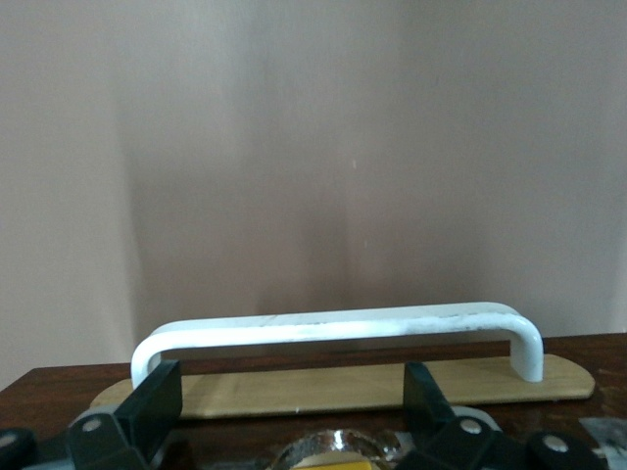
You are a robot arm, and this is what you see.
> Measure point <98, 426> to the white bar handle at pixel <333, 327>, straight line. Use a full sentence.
Point <98, 426> and the white bar handle at pixel <333, 327> are 8.9 centimetres apart.
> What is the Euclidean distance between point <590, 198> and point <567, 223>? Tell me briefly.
The distance of point <590, 198> from point <567, 223> is about 2.4 centimetres.
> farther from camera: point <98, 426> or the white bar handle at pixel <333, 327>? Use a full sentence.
Comparing point <98, 426> with the white bar handle at pixel <333, 327>, the object at greater depth is the white bar handle at pixel <333, 327>.
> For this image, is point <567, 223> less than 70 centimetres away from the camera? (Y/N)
Y
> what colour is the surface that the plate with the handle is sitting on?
It's dark brown.
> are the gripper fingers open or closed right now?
Open, fingers apart
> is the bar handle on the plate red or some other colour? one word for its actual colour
White
